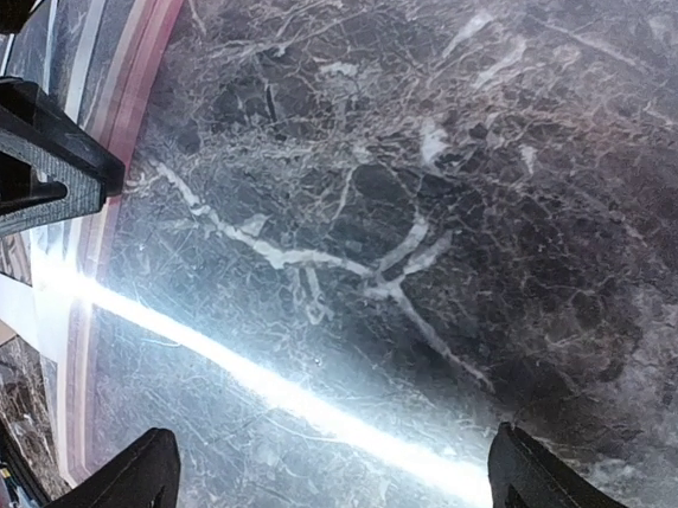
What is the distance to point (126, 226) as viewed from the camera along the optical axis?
0.200 metres

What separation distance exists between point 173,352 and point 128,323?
0.041 meters

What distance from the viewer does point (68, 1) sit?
0.908 feet

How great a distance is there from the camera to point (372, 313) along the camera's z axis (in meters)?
0.133

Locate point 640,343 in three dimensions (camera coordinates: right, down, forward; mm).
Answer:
(87, 26, 93)

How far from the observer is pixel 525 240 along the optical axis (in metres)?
0.110

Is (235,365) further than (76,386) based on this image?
No

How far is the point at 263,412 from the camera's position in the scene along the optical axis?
0.508 feet

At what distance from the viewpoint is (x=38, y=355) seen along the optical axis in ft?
0.903

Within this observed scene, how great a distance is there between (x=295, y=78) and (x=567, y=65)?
0.099 metres

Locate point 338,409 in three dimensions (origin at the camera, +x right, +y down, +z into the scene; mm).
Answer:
(0, 56, 139)

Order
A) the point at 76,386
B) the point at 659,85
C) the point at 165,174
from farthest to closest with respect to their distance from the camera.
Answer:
the point at 76,386
the point at 165,174
the point at 659,85

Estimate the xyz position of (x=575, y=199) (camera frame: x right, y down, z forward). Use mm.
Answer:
(68, -16, 103)

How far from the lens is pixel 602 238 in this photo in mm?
99

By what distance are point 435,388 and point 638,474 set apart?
0.246ft

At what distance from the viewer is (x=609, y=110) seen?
0.097 m

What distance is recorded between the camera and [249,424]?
0.159m

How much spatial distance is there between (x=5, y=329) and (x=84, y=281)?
8.97 inches

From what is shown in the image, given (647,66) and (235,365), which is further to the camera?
(235,365)

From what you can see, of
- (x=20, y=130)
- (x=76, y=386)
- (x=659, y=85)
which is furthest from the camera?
(x=76, y=386)

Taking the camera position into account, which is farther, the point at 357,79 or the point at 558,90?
the point at 357,79

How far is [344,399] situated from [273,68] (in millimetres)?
132

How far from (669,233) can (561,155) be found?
4.0 centimetres
